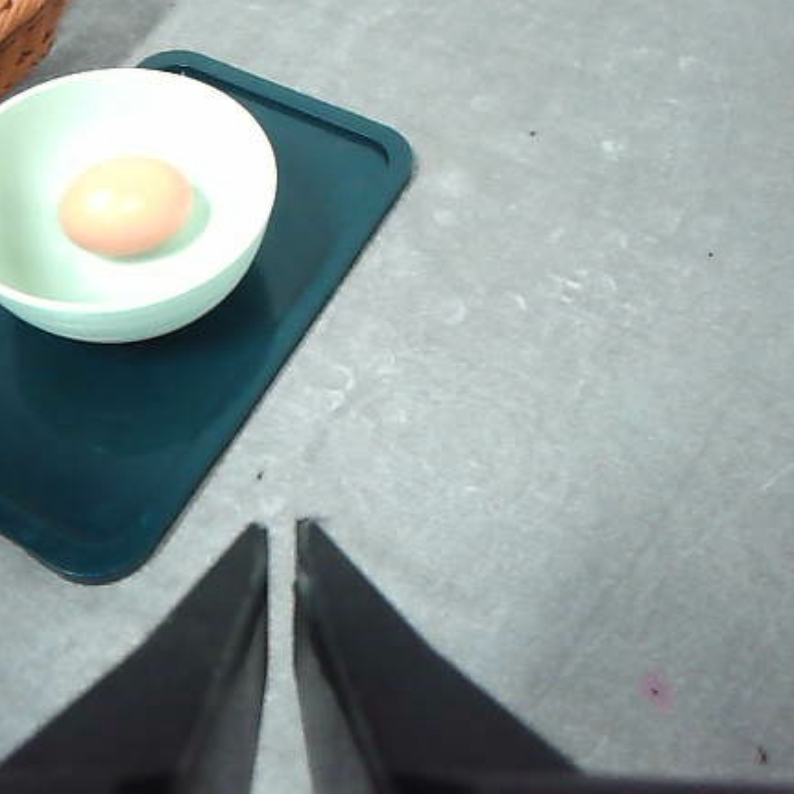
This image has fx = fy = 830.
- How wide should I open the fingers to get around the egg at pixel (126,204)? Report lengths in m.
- The real-world width of the egg at pixel (126,204) is close to 0.059 m.
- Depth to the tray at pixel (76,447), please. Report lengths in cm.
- In camera coordinates, the tray at pixel (76,447) has a depth of 33.6 cm.
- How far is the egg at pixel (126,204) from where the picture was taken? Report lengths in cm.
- From where the picture was taken, the egg at pixel (126,204) is about 36.7 cm away.
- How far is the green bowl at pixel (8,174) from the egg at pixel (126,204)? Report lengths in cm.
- From the green bowl at pixel (8,174) to the egg at pixel (126,204) it is 5.2 cm.
